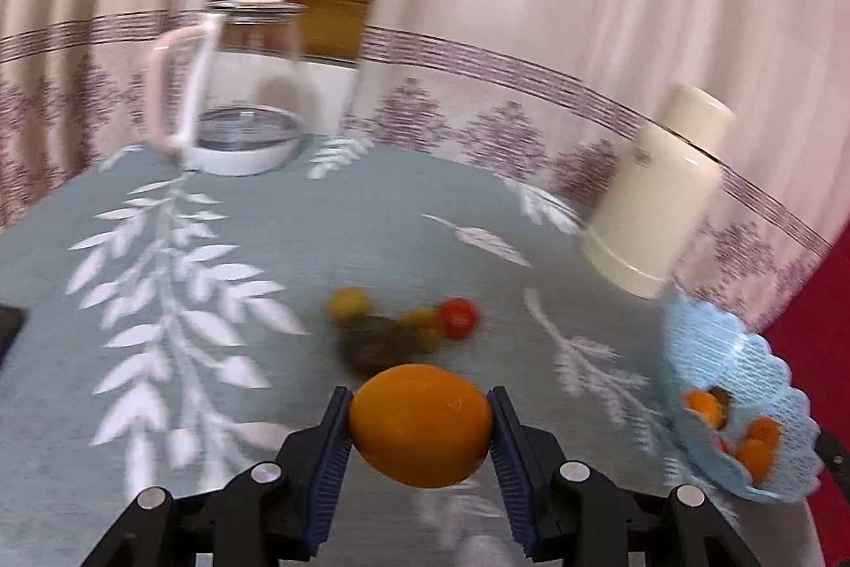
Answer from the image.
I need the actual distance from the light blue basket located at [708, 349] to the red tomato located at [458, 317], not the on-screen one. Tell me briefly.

It's about 271 mm.

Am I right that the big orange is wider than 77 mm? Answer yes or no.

no

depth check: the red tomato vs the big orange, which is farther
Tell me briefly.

The farther one is the red tomato.

